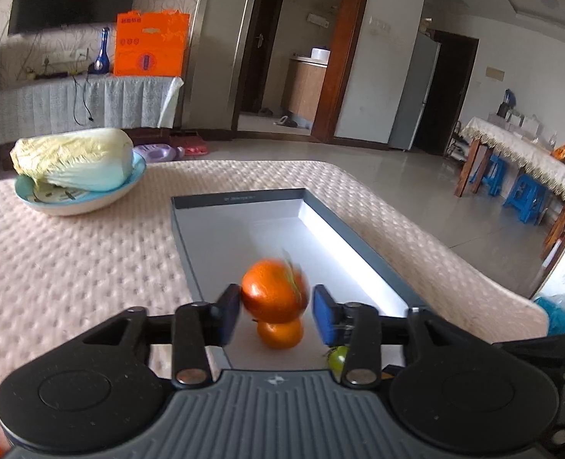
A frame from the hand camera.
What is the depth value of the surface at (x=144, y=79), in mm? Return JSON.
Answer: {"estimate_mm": 1286}
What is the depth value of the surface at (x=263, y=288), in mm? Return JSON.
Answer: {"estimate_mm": 138}
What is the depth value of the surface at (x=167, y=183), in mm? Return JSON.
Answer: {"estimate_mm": 396}
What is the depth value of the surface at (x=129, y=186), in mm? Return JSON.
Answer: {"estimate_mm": 323}
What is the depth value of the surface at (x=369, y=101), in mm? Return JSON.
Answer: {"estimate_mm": 2611}
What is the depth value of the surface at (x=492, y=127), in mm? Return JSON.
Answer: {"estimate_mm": 1841}
